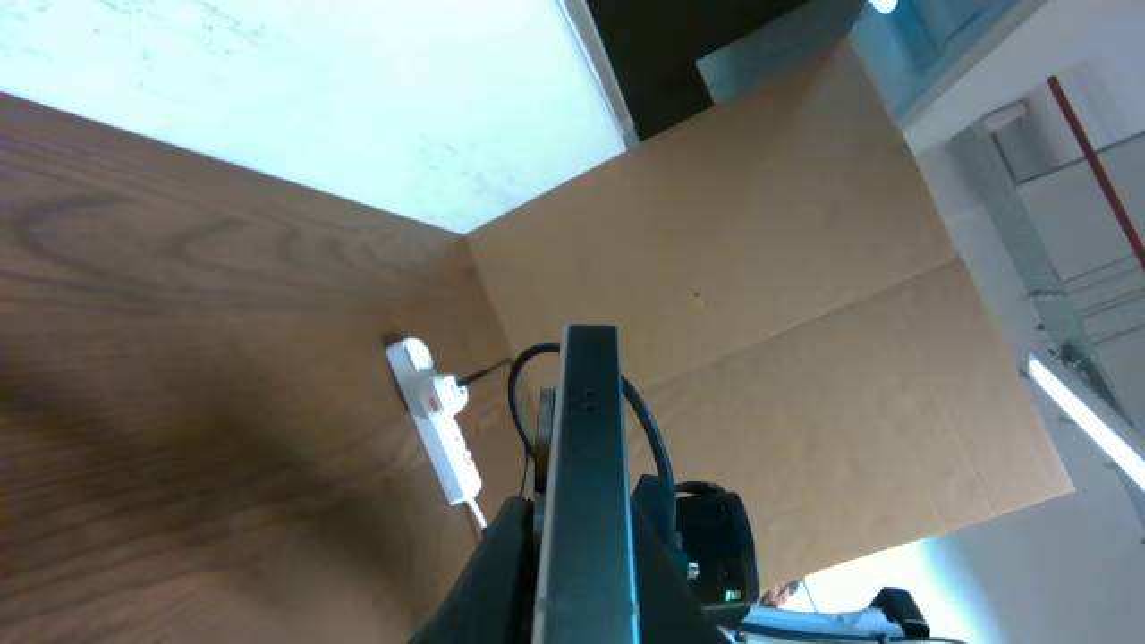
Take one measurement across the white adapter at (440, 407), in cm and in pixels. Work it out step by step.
True size ~ 20.4 cm
Endpoints: (411, 338), (477, 491)
Size in pixels = sqrt((477 - 411)**2 + (491 - 338)**2) = 167 px
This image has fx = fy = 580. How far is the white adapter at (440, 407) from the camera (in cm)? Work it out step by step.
Depth = focal length * true size / size in pixels = 580 * 20.4 / 167 = 70.9 cm
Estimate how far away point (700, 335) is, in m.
1.01
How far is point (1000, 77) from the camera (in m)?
2.13
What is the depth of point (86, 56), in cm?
39.3
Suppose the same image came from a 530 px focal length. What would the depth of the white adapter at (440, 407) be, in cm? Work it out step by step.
Depth = focal length * true size / size in pixels = 530 * 20.4 / 167 = 64.7 cm
